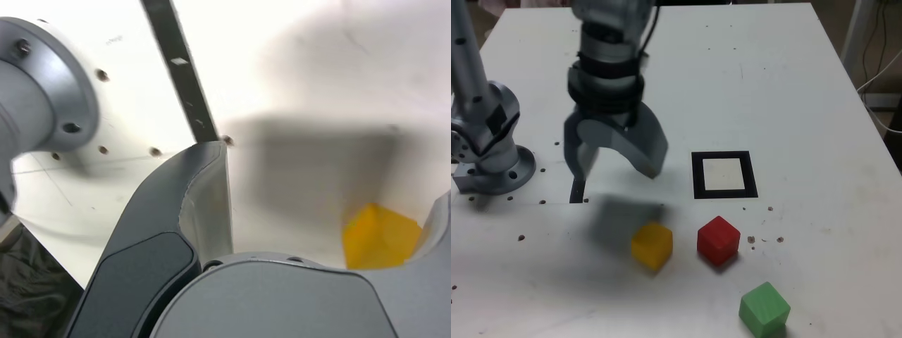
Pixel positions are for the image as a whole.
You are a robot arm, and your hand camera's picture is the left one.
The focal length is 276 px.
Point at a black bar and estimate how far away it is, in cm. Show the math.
Position in the image: (185, 78)
Endpoints: (170, 74), (194, 64)
Size in the image = √((194 - 170)² + (74 - 64)²) = 26 px
Real size ≈ 1.8 cm
Depth = focal length · real size / size in the image = 276 · 1.8 / 26 = 19.1 cm
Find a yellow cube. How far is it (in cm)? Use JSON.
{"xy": [380, 235], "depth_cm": 18.8}
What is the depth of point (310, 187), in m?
0.216
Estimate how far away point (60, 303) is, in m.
0.636
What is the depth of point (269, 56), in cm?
16.6
